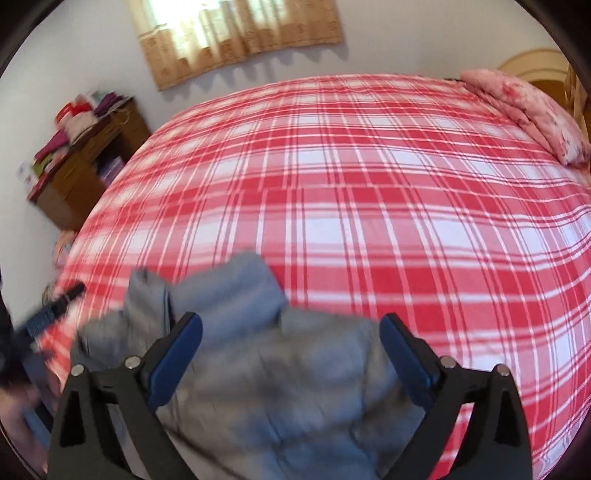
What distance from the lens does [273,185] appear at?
32.5 cm

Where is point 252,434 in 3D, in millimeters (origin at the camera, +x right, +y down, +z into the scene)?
(-26, 141, 128)

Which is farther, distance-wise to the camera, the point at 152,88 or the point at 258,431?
the point at 152,88

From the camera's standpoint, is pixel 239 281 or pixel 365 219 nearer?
pixel 239 281

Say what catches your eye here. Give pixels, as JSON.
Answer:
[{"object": "pink pillow", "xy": [531, 111]}]

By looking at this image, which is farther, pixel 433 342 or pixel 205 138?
pixel 205 138

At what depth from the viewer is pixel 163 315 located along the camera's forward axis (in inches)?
8.27

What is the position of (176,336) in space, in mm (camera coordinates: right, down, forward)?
(-52, 41, 91)

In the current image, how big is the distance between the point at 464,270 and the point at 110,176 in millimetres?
1979

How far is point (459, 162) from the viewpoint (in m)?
0.276

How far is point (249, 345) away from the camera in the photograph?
17.3 cm

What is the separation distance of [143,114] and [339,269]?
2.306m

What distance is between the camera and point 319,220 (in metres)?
0.268

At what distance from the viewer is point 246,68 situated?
144.5 centimetres

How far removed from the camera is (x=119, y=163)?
53.09 inches

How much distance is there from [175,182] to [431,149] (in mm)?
495

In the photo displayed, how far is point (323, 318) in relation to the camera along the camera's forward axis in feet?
0.581

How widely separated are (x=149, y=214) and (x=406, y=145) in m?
0.486
